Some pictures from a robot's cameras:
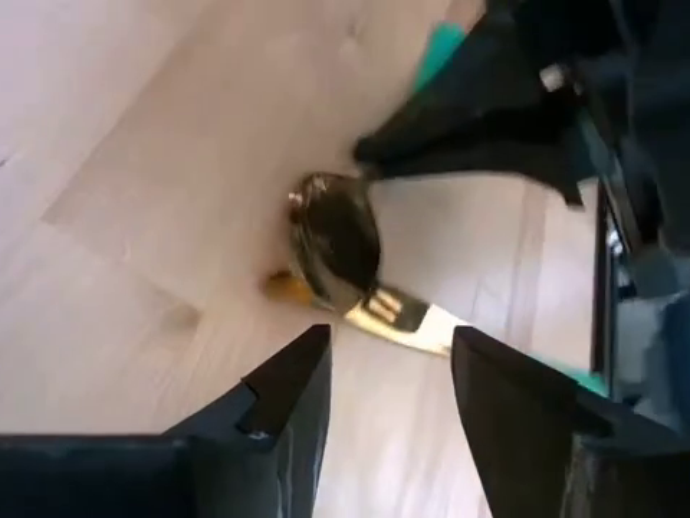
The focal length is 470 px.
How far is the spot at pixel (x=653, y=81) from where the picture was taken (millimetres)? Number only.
84

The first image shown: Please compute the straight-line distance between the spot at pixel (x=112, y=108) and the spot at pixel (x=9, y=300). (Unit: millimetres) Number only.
56

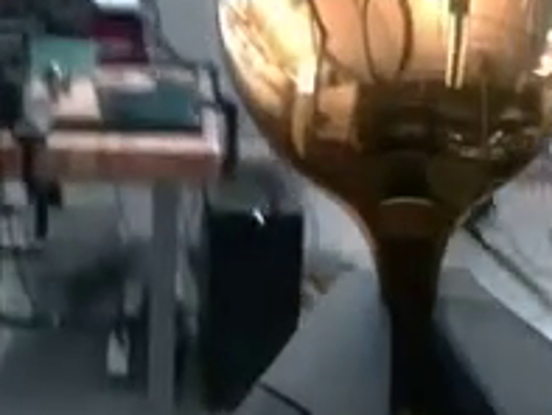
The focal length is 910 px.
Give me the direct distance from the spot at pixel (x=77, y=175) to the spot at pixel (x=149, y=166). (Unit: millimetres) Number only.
139

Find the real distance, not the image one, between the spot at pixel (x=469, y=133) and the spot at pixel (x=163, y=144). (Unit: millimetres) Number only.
1579

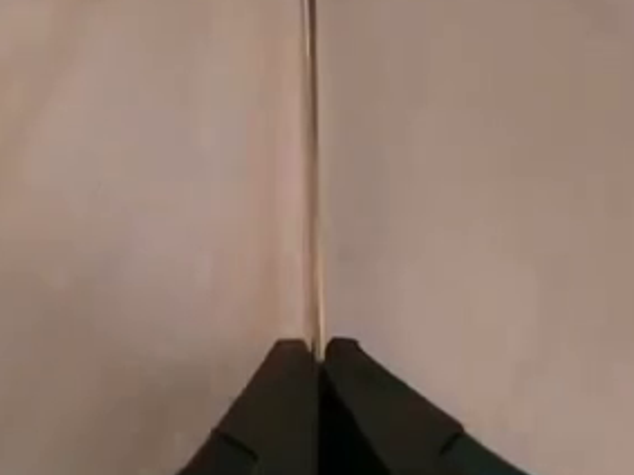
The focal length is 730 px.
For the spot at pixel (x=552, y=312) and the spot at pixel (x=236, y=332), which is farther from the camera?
spot at pixel (x=552, y=312)

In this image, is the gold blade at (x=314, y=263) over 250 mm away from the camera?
no

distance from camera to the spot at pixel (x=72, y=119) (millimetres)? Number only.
115

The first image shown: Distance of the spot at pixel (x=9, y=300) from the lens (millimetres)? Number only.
101

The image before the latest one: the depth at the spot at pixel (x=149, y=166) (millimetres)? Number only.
1616

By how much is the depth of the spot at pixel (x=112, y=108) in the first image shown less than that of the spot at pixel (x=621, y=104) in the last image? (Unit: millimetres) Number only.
30

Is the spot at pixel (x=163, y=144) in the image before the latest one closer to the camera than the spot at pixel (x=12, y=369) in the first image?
no

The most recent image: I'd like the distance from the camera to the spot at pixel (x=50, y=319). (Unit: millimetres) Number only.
110

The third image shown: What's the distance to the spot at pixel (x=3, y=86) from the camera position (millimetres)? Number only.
112

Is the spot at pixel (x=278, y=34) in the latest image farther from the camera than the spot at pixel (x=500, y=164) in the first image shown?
no

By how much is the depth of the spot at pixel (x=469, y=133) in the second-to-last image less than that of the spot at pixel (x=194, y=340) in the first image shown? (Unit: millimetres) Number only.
30

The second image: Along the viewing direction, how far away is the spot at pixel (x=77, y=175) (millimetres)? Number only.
1647

